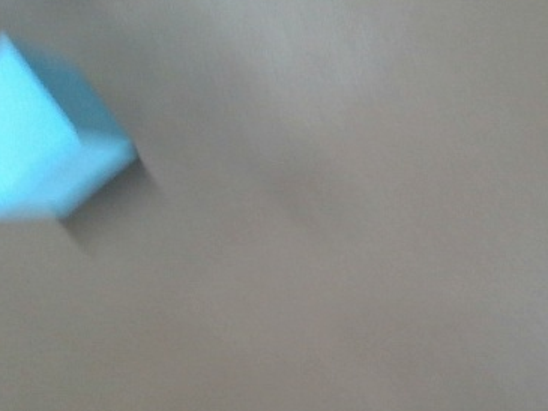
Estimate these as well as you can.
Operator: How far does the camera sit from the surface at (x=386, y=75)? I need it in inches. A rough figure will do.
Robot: 13 in
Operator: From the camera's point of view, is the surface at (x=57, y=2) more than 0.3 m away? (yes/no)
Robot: Yes
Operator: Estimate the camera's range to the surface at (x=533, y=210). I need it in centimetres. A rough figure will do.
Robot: 30 cm
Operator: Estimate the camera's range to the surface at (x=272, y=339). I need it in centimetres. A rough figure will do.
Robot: 34 cm
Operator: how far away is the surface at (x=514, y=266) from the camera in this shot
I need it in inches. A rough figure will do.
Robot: 12 in
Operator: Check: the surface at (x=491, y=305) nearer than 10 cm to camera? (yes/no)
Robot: No
